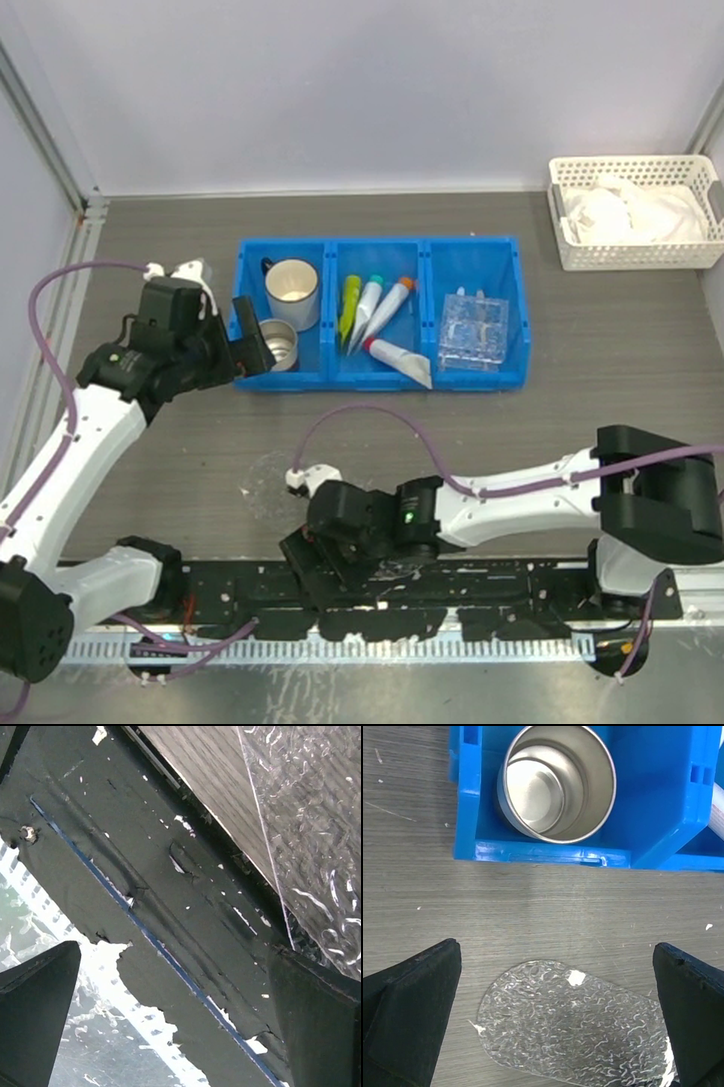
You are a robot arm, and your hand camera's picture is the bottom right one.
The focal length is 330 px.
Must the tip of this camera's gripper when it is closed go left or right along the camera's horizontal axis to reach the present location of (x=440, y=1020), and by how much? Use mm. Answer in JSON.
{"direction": "left", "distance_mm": 45}

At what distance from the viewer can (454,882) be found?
0.283 meters

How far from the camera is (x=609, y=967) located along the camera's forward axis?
1.126ft

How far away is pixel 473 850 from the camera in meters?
0.221

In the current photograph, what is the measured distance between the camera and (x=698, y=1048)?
3.81 inches

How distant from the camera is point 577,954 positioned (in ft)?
1.080

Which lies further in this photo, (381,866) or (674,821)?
(381,866)

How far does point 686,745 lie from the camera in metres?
0.207

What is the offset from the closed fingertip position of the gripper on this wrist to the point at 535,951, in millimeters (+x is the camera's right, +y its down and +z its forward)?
(-13, 24, 166)

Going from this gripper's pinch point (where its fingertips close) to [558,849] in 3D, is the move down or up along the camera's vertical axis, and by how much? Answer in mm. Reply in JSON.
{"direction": "up", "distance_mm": 62}

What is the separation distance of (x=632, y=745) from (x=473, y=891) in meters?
0.182

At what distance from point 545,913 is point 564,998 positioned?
0.093 meters

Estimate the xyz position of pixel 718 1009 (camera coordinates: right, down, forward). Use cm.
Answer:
(4.7, 2.8, 8.5)

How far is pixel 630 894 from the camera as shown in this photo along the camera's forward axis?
1.099ft

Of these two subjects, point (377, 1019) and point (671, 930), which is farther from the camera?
point (671, 930)

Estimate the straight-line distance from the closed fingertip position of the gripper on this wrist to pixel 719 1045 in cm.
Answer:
7.9

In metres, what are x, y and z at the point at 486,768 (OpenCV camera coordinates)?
(-0.047, -0.114, 0.272)

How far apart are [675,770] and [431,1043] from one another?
0.711ft

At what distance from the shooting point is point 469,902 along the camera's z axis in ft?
0.949

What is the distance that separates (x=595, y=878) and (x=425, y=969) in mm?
233

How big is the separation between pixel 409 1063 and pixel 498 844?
0.522 feet

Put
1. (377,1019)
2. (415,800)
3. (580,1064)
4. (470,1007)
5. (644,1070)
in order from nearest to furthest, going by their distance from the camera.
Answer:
(377,1019) < (415,800) < (470,1007) < (580,1064) < (644,1070)

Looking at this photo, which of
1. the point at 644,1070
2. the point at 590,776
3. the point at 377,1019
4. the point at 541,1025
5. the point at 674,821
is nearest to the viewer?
the point at 377,1019

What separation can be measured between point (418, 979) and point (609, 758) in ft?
0.600

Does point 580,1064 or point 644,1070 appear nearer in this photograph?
point 580,1064

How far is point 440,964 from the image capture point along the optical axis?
0.411ft

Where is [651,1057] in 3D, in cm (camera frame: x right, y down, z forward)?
(13.1, 18.3, 38.4)
